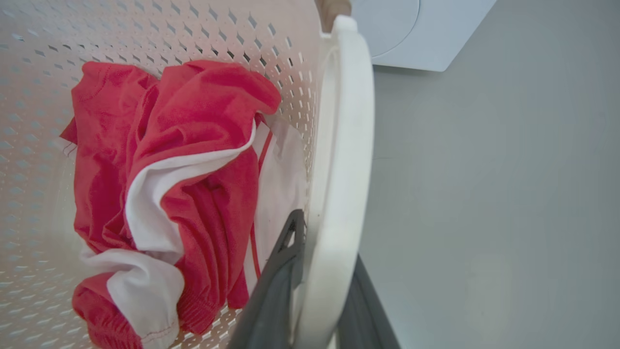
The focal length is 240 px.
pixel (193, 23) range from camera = 13 centimeters
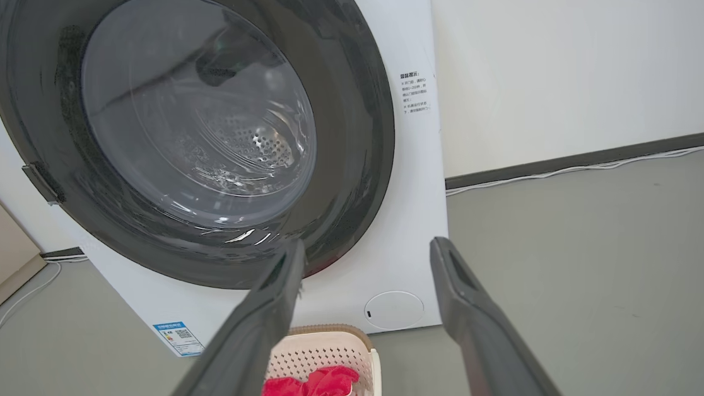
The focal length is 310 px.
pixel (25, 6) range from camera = 29 centimeters
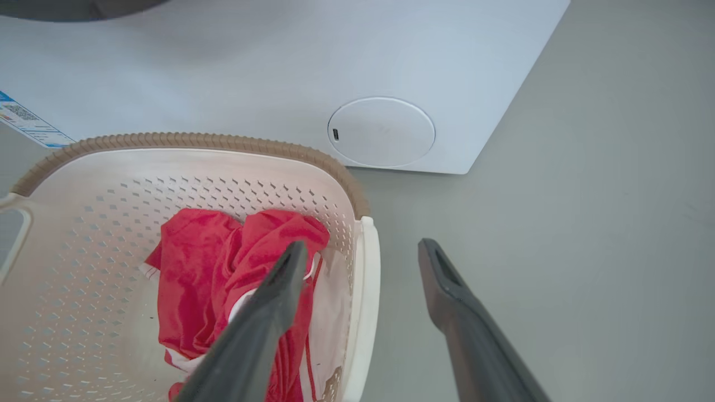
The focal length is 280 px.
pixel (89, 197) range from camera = 21 centimeters
